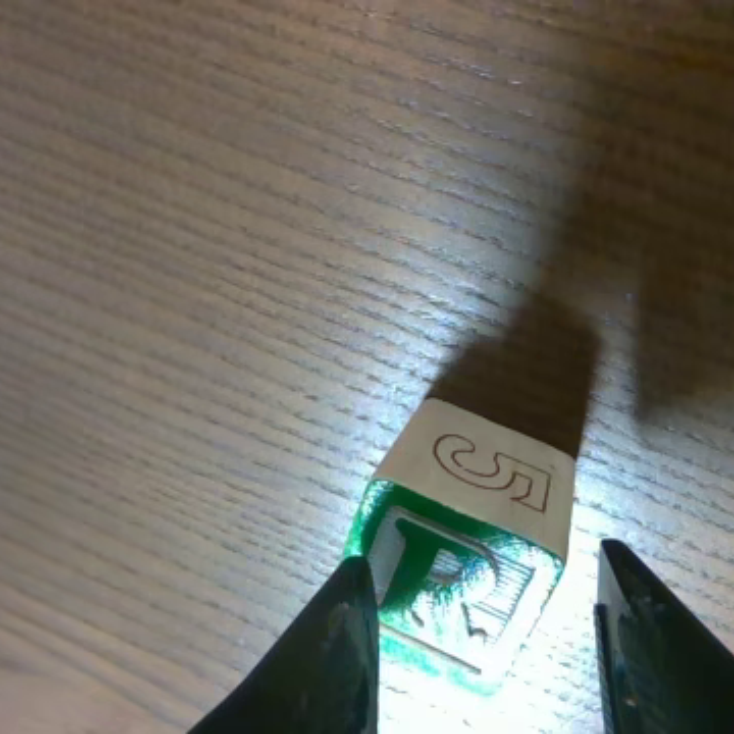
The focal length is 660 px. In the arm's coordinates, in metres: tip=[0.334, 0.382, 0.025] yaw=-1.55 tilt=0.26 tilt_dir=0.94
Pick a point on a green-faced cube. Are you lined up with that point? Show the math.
Green-faced cube: pixel (459, 533)
Spot straight below the gripper: (468, 603)
Offset right in the picture: about -0.001 m
Offset up in the picture: about 0.011 m
Picture right, in the arm's axes = (cos(yaw), sin(yaw)) = (cos(-1.55), sin(-1.55)) = (0.021, -1.000)
Picture up, in the arm's axes = (-sin(yaw), cos(yaw)) = (1.000, 0.021)
Move = offset right * picture right + offset up * picture up = -0.001 * (0.021, -1.000) + 0.011 * (1.000, 0.021) = (0.011, 0.001) m
New position = tip + move = (0.334, 0.382) + (0.011, 0.001) = (0.345, 0.383) m
Length of the move = sqrt(0.011^2 + 0.001^2) = 0.011 m
Lined up (within 0.02 m)? 0.011 < 0.02, so yes
